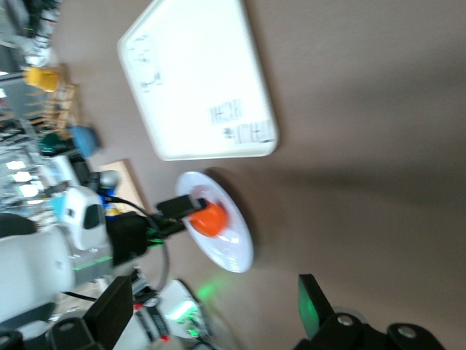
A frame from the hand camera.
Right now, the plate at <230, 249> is 16.2 inches from the gripper tips.
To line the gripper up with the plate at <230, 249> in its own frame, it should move 0.2 inches right and 5.3 inches down.
